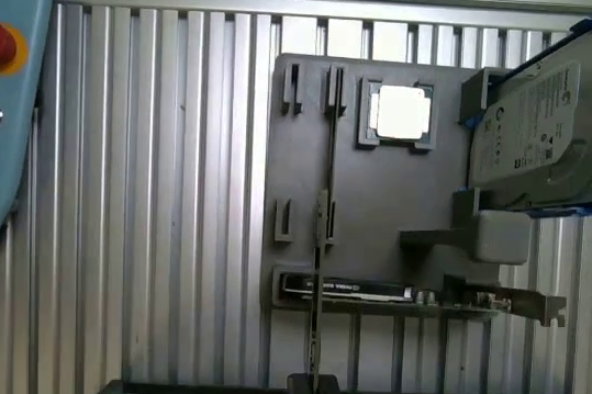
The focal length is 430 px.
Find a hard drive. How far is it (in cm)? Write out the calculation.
Position in the image: (546, 141)
Endpoints: (546, 209), (547, 56)
Apparent size = √((547 - 546)² + (209 - 56)²) = 153 px
Actual size ≈ 10.0 cm
Distance = focal length × actual size / apparent size = 430 × 10.0 / 153 = 28.1 cm
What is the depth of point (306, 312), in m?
0.38
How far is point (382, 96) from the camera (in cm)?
35.3
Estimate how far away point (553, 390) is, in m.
0.39
